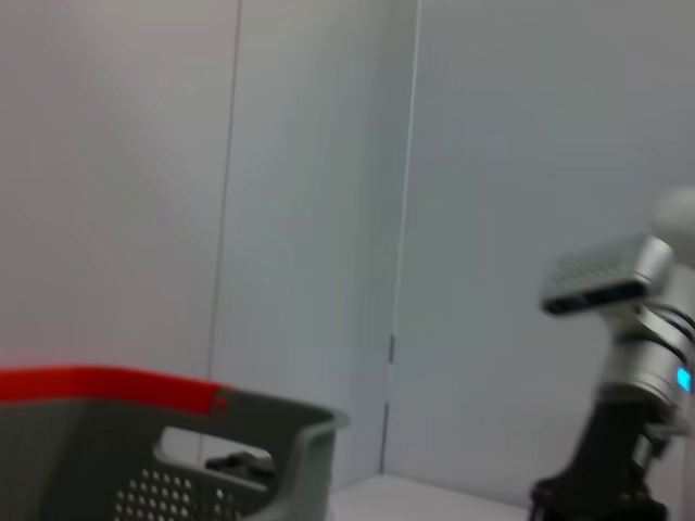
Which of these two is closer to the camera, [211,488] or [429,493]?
[211,488]

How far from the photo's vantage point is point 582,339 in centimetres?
86.5

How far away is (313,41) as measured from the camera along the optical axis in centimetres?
76.9

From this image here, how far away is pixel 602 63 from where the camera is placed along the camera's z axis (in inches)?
34.26

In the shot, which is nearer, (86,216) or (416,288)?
(86,216)

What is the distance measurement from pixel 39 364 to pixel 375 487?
0.545 meters

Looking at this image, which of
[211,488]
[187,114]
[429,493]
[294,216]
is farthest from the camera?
[429,493]

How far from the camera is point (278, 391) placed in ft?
2.493

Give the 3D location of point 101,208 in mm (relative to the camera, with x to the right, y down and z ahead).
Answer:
(-194, -46, 541)

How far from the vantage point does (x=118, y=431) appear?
20.21 inches

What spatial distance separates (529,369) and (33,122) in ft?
2.214

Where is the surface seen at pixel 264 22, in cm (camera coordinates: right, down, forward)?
(-7.9, -25.1, 68.7)

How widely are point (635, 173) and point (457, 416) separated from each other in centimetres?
40.1

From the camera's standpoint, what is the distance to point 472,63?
3.120ft

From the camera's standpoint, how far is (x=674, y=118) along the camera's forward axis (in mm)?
827

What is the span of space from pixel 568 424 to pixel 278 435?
550 mm

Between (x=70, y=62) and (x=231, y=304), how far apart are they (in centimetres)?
27.9

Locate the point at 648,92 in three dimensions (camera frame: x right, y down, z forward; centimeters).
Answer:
(38.8, -21.7, 84.2)

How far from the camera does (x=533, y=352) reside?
892 millimetres

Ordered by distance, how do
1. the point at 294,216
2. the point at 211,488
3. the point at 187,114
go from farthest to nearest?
the point at 294,216, the point at 187,114, the point at 211,488

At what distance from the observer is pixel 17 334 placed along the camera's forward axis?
0.490 meters

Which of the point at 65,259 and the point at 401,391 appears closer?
the point at 65,259

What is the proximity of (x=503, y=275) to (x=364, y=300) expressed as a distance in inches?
7.69
